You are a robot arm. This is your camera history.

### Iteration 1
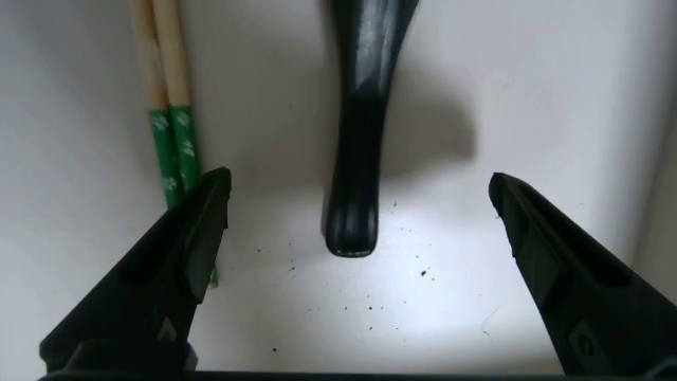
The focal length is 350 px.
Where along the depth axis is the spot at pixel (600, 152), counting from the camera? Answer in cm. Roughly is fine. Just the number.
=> 15
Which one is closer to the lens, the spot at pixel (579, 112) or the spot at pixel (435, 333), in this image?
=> spot at pixel (579, 112)
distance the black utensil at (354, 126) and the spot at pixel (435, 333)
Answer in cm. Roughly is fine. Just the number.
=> 11

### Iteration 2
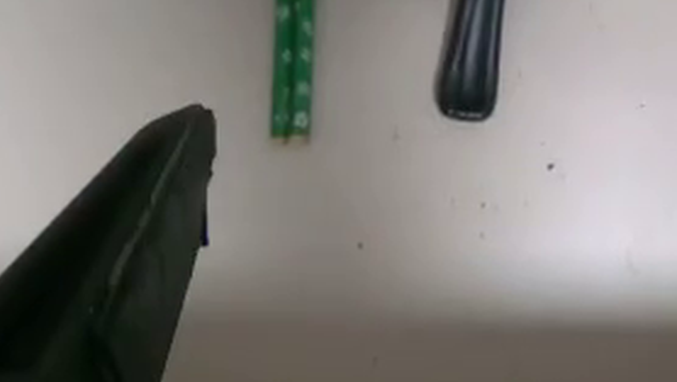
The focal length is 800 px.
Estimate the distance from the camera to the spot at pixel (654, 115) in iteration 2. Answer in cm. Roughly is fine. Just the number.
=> 29
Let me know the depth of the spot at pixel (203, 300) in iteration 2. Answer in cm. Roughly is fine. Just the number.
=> 32
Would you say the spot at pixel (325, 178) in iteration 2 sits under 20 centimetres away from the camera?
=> no
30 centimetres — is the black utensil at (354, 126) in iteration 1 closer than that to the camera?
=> yes
